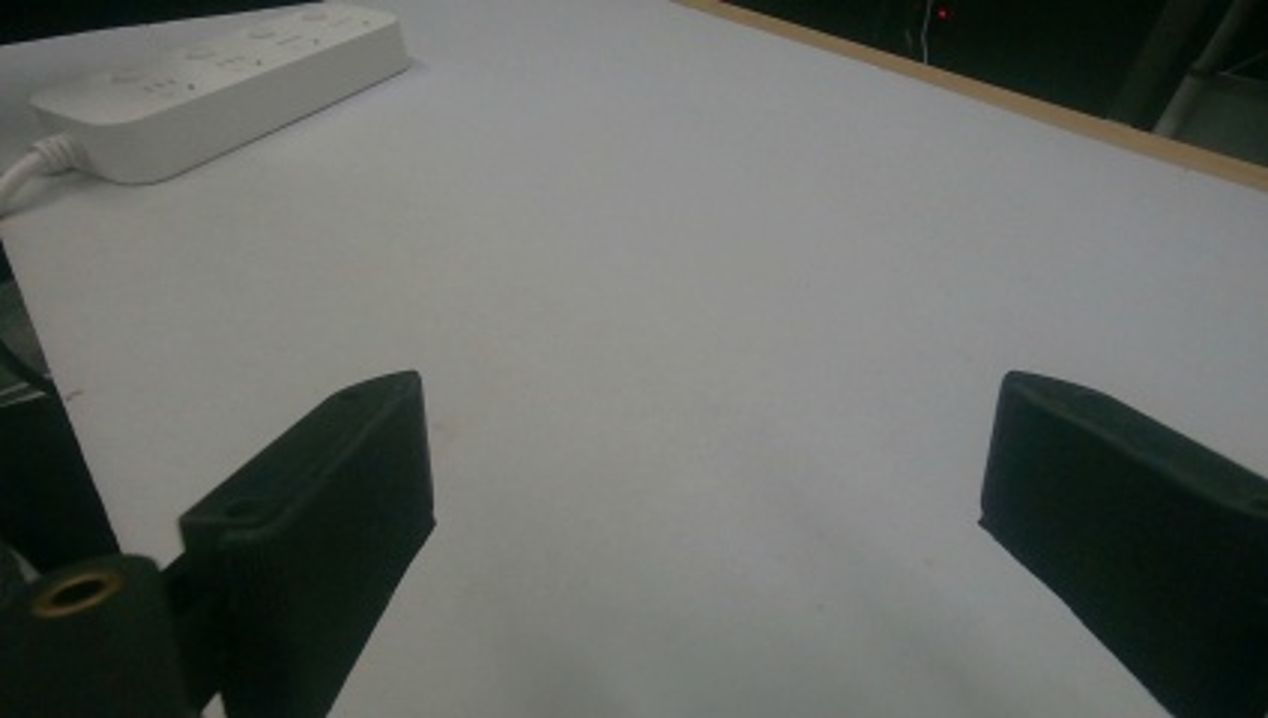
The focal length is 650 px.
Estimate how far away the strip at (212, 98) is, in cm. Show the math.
Physical size ≈ 19.8 cm
Edge pixels: (73, 143), (401, 38)
Size in pixels = √((401 − 73)² + (143 − 38)²) = 344 px
Distance from the camera = focal length × physical size ÷ size in pixels = 650 × 19.8 ÷ 344 = 37.4 cm
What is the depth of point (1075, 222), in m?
0.331
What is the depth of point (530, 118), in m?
0.394
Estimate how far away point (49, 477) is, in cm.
19.1
